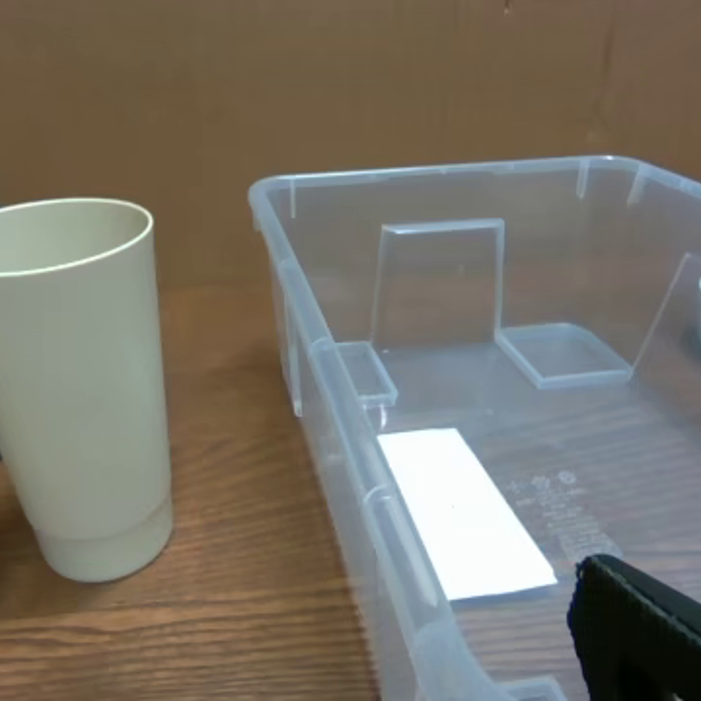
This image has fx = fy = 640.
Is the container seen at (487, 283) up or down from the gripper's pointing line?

down

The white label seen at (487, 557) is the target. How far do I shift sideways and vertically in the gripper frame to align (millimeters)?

right: 106 millimetres and down: 150 millimetres

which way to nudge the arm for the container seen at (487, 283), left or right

right

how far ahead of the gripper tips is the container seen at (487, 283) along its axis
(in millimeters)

369 millimetres

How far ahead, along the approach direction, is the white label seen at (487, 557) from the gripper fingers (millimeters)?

158 millimetres

